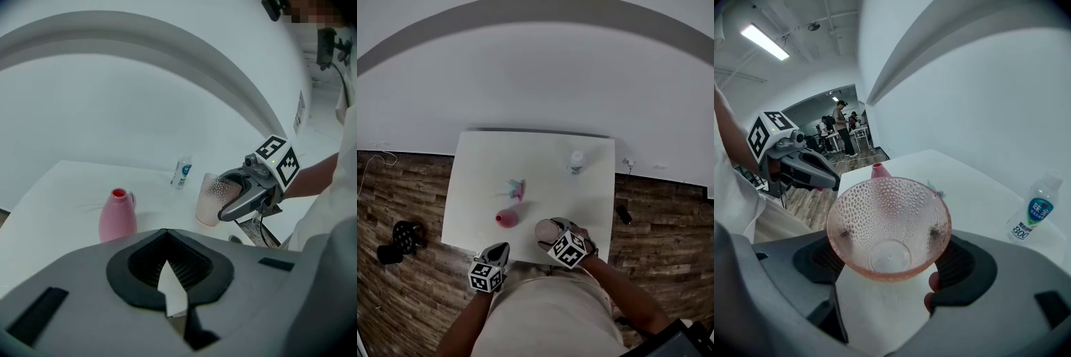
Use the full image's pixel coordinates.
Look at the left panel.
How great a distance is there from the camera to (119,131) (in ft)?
1.539

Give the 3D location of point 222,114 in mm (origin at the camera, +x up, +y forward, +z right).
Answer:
(439, 648, 315)

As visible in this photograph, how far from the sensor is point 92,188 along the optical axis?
1.019ft

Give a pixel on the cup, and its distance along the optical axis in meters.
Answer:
(215, 201), 0.188 meters

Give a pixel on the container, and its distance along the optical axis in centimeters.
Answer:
(117, 216), 14.8 centimeters

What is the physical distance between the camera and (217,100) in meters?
0.584

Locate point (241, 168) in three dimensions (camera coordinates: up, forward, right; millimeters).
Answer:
(24, 242, 153)

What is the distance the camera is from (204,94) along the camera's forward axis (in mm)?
536

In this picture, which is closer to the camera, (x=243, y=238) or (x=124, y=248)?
(x=124, y=248)

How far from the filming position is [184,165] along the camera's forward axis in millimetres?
464

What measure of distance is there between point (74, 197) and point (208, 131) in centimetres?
79.1

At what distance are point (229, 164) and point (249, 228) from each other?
1689 mm

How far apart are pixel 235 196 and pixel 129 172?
48.4cm

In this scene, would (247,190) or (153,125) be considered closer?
(247,190)

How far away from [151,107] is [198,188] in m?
0.515

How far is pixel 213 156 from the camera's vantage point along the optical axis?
2.609ft

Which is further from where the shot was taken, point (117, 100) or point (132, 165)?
point (132, 165)

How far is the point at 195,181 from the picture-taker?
67.7 cm

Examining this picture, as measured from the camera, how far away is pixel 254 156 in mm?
196
